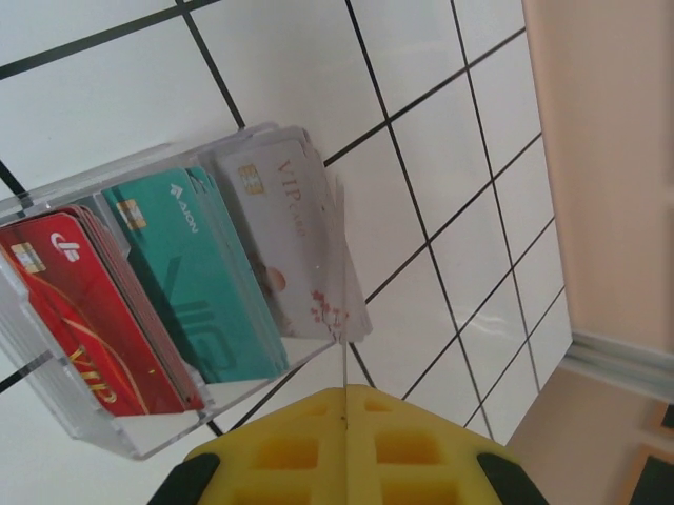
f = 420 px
A string stretched from point (646, 176) to the white VIP cards seen at (290, 243) would measure 40.7 cm.
distance from point (154, 112) to point (650, 381) is roughly 61.5 cm
Relative to the camera, point (654, 136) is deeper than the white VIP cards seen at (290, 243) by 21.1 cm.
The camera sees point (154, 112) at a depth of 18.7 cm.
